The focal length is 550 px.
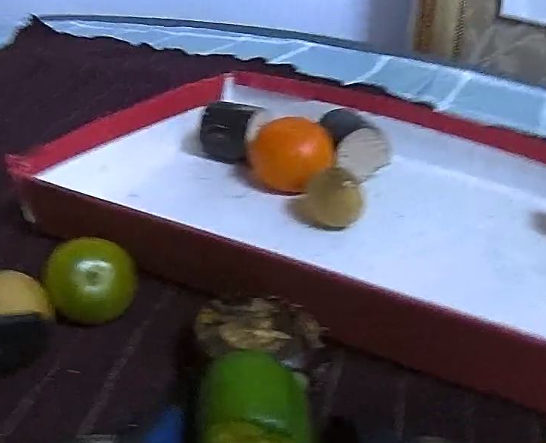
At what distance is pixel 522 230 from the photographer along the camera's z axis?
27.8 centimetres

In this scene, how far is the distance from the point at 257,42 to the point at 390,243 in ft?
1.495

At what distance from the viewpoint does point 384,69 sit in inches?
22.28

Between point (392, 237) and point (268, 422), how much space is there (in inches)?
6.19

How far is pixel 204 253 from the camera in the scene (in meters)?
0.203

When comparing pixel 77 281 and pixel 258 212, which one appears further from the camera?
pixel 258 212

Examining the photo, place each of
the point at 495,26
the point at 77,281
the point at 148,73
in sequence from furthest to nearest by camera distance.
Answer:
1. the point at 495,26
2. the point at 148,73
3. the point at 77,281

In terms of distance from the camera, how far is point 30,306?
183 mm

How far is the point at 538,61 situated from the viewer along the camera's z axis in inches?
32.99

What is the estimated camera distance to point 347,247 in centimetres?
25.5

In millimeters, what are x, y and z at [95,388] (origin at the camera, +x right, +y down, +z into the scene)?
(-59, 55, 174)

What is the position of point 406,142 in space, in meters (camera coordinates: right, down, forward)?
(0.083, -0.051, 0.345)

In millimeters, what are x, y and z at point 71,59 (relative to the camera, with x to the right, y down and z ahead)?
(-215, -178, 561)

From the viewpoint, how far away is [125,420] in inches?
6.44

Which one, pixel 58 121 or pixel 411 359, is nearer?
pixel 411 359

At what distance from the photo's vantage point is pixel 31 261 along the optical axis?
239mm

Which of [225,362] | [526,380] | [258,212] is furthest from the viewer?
[258,212]

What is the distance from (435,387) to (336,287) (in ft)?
0.163

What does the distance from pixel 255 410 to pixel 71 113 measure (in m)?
0.348

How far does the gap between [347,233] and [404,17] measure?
788mm

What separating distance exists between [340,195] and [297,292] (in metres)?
0.079

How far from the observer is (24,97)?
1.482ft

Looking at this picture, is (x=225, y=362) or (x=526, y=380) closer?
(x=225, y=362)
